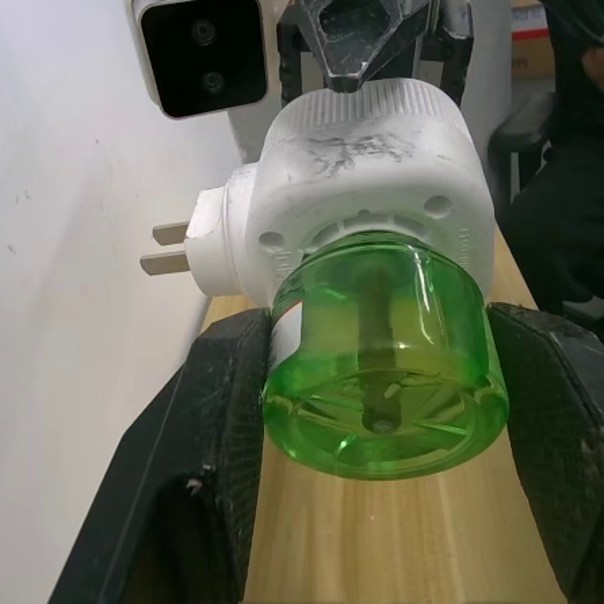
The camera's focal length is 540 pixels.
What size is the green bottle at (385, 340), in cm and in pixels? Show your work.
Real span: about 4.3 cm
Edges: (385, 233), (385, 480)
Span in the image = 480 - 233 = 247 px
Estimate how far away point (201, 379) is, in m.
0.070
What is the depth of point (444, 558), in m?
0.269
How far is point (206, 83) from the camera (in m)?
0.177
